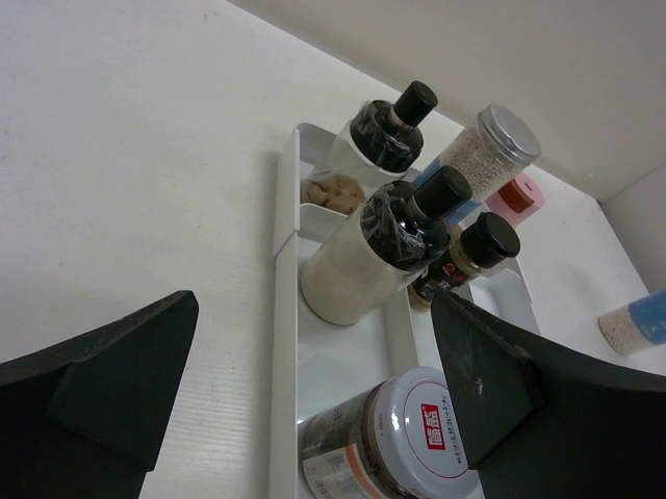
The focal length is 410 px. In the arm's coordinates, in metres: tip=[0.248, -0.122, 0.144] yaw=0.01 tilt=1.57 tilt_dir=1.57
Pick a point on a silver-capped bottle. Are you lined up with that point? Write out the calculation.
Silver-capped bottle: pixel (489, 146)
Where the gripper would land, going straight down: (204, 408)
Error right in the picture ~ 0.148 m
Error up in the picture ~ 0.183 m
Picture right, in the arm's axes = (cos(yaw), sin(yaw)) = (cos(0.01), sin(0.01)) = (1.000, 0.010)
Picture up, in the arm's axes = (-sin(yaw), cos(yaw)) = (-0.010, 1.000)
Move = error right * picture right + error up * picture up = 0.148 * (1.000, 0.010) + 0.183 * (-0.010, 1.000) = (0.146, 0.184) m
New position = tip + move = (0.248, -0.122) + (0.146, 0.184) = (0.394, 0.062) m
Length of the move = sqrt(0.146**2 + 0.184**2) = 0.235 m
Lined up (within 0.02 m)? 0.235 >= 0.02, so no
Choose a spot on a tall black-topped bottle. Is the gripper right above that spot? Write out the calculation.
Tall black-topped bottle: pixel (390, 129)
Where the gripper would land, going straight down: (204, 408)
Error right in the picture ~ 0.070 m
Error up in the picture ~ 0.180 m
Picture right, in the arm's axes = (cos(yaw), sin(yaw)) = (cos(0.01), sin(0.01)) = (1.000, 0.010)
Picture up, in the arm's axes = (-sin(yaw), cos(yaw)) = (-0.010, 1.000)
Move = error right * picture right + error up * picture up = 0.070 * (1.000, 0.010) + 0.180 * (-0.010, 1.000) = (0.068, 0.181) m
New position = tip + move = (0.248, -0.122) + (0.068, 0.181) = (0.316, 0.059) m
Length of the move = sqrt(0.068**2 + 0.181**2) = 0.193 m
Lined up (within 0.02 m)? 0.193 >= 0.02, so no
